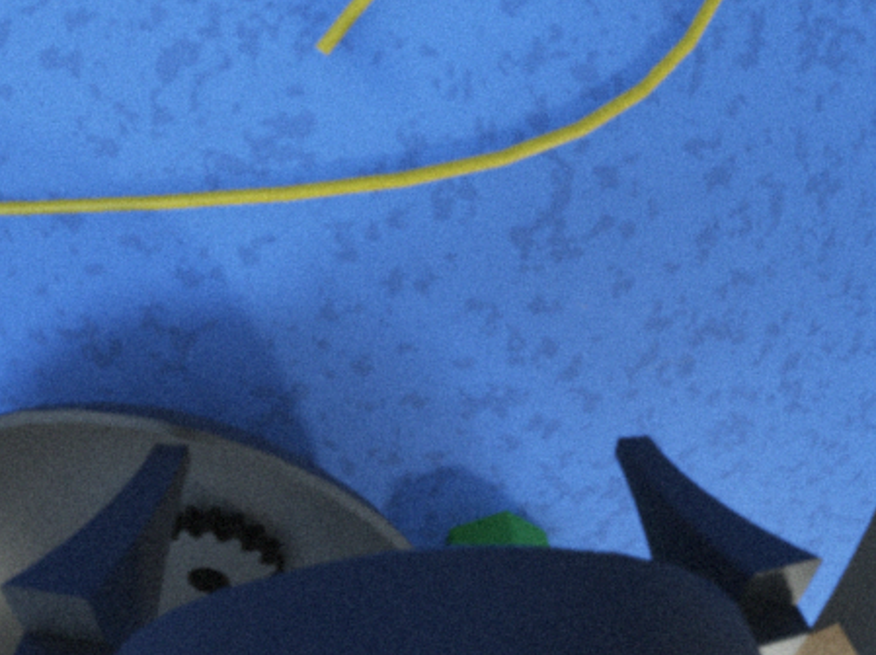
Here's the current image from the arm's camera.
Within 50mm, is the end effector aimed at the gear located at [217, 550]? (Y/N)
N
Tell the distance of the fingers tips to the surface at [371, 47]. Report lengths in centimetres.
8.4cm, roughly.
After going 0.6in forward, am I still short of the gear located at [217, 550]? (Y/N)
Y
